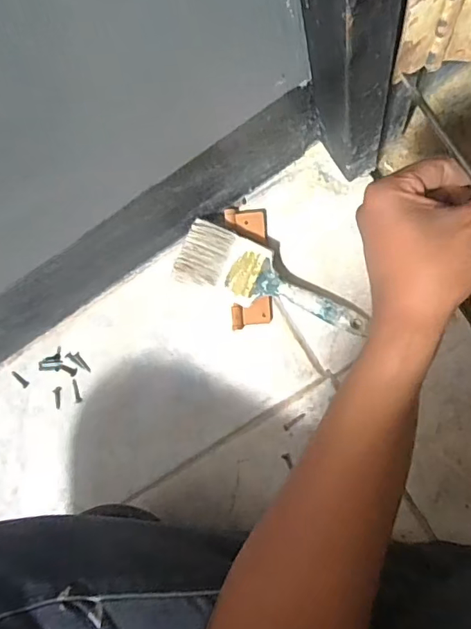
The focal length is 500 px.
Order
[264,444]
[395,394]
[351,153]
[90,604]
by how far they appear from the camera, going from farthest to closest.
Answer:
[264,444] > [351,153] > [90,604] > [395,394]

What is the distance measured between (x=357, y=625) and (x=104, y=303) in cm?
38.4

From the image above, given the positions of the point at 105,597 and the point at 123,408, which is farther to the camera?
the point at 123,408

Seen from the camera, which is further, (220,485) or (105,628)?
(220,485)

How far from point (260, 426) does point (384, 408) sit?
229 mm

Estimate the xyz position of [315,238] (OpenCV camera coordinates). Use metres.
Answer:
(0.082, -0.078, 0.503)

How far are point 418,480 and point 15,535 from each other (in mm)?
345

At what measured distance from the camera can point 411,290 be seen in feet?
0.979

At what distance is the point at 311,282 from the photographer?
50.4 centimetres

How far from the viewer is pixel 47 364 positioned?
559mm

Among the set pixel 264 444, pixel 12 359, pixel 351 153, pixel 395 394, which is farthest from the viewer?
pixel 12 359

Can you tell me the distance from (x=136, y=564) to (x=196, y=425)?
0.182m

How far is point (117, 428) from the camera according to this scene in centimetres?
55.1

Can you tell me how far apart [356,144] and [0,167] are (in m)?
0.347

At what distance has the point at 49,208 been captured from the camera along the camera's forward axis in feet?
1.813

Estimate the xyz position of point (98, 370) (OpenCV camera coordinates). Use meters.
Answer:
(-0.146, 0.059, 0.552)

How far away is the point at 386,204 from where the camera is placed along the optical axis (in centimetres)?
31.3

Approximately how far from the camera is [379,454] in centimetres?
30.2

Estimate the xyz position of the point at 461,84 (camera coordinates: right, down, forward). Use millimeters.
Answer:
(238, -242, 495)

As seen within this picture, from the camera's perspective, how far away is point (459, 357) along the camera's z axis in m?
0.468

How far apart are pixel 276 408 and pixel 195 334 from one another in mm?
113

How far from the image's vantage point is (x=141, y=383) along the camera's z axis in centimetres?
54.2

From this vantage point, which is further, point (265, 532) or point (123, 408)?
point (123, 408)
